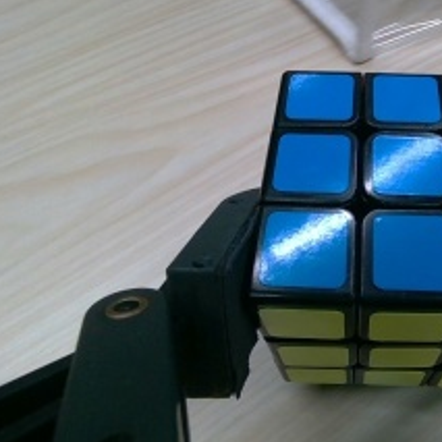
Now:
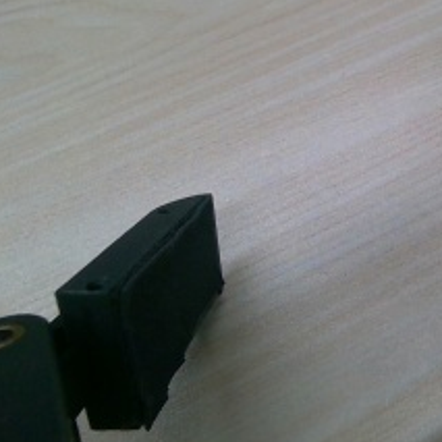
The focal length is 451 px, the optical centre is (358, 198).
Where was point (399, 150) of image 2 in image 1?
hidden
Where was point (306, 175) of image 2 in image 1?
hidden
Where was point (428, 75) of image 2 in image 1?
hidden
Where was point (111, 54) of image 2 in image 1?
out of view
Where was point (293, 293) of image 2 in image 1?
out of view
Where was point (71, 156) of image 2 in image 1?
out of view
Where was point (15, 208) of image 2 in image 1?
out of view
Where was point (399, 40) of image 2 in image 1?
hidden
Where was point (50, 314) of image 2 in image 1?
on the gripper
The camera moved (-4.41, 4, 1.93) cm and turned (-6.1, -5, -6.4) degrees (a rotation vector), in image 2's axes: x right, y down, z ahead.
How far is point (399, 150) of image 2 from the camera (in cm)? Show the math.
Same point in image 1: hidden, so can't triangulate
Depth by eye ~ 11.9 cm
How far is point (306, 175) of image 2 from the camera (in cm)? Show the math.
Same point in image 1: hidden, so can't triangulate
Depth by eye ~ 11.4 cm
